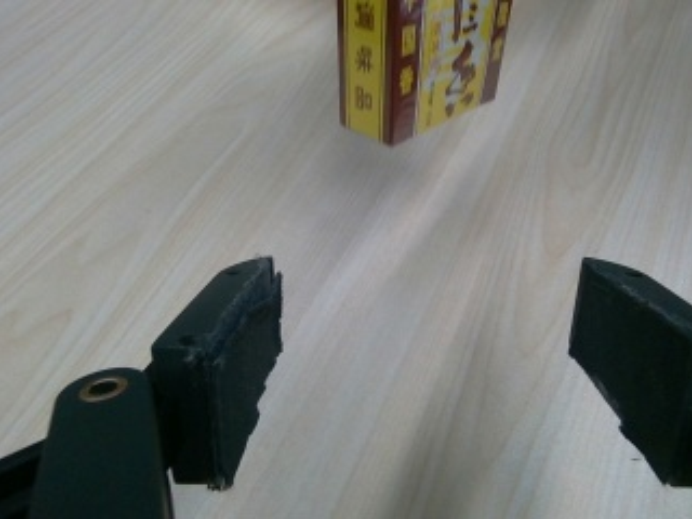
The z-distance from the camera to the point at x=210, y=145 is 9.4 in.
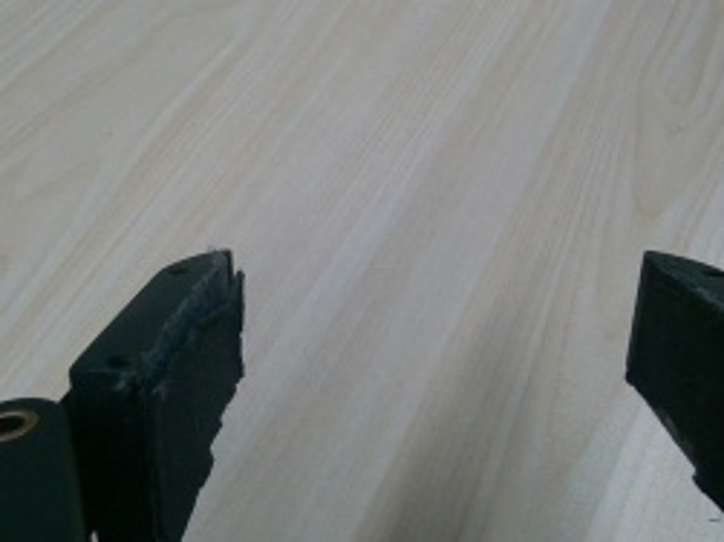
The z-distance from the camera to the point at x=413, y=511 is 5.9 in.
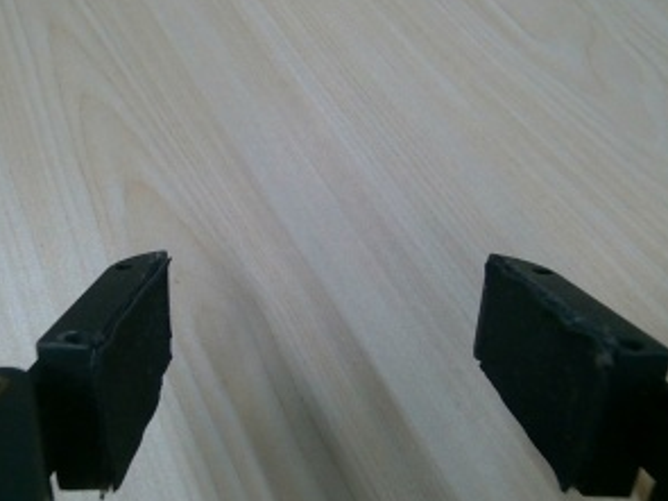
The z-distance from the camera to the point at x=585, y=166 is 6.9 in.
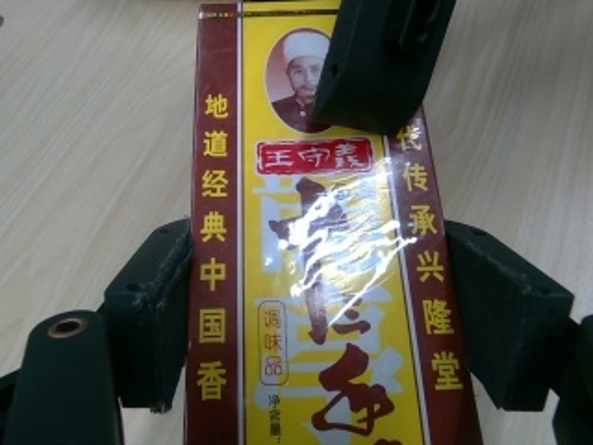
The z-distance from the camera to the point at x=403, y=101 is 3.6 in.
